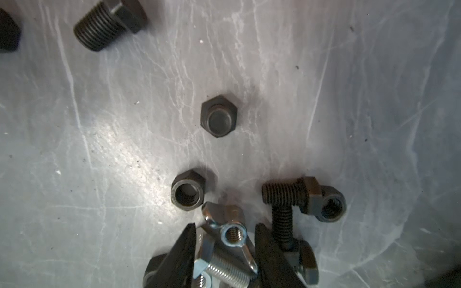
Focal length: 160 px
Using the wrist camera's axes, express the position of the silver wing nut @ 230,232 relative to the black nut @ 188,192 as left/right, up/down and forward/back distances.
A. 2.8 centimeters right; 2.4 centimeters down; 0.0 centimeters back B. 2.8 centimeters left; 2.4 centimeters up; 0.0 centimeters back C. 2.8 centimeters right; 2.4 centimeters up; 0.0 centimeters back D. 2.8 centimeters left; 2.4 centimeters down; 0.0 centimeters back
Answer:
A
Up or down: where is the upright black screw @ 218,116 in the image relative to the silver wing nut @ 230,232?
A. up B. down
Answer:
A
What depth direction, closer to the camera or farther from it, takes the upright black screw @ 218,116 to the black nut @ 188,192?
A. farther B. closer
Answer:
A
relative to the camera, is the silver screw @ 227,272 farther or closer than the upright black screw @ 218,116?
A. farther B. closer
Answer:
A
